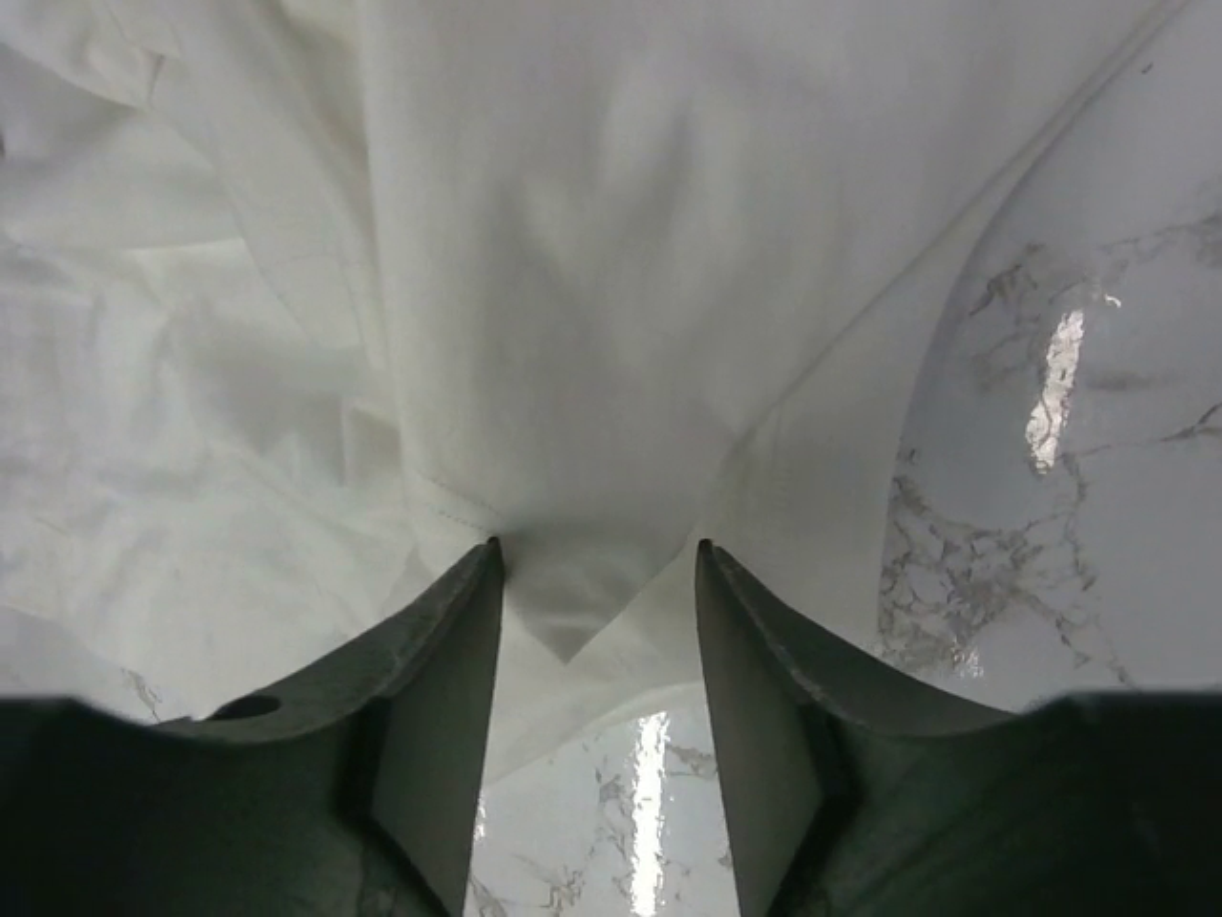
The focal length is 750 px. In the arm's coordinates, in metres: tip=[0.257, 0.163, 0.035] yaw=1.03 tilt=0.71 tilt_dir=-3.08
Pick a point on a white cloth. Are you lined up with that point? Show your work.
White cloth: at (379, 285)
Spot straight below the gripper: (644, 524)
Offset right in the picture ≈ -0.062 m
Offset up in the picture ≈ 0.053 m
Picture right, in the arm's axes = (cos(yaw), sin(yaw)) = (cos(1.03), sin(1.03)) = (0.515, 0.857)
Picture up, in the arm's axes = (-sin(yaw), cos(yaw)) = (-0.857, 0.515)
Move = offset right × picture right + offset up × picture up = -0.062 × (0.515, 0.857) + 0.053 × (-0.857, 0.515) = (-0.077, -0.026) m
Target = tip + move = (0.257, 0.163) + (-0.077, -0.026) = (0.180, 0.137) m
Length of the move = √((-0.077)² + (-0.026)²) = 0.081 m
Lined up (within 0.02 m)? 0.081 ≥ 0.02, so no
